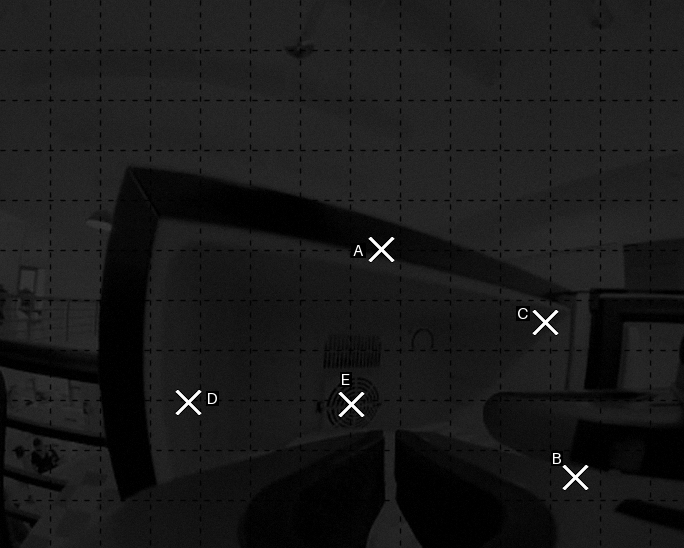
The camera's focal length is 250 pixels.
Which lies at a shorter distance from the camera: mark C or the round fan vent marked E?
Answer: mark C
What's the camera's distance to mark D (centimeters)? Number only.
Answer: 12.2
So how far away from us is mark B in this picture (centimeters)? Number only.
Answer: 3.1
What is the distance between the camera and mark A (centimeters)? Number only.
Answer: 12.9
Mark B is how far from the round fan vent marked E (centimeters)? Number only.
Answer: 31.2
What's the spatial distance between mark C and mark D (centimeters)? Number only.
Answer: 35.1
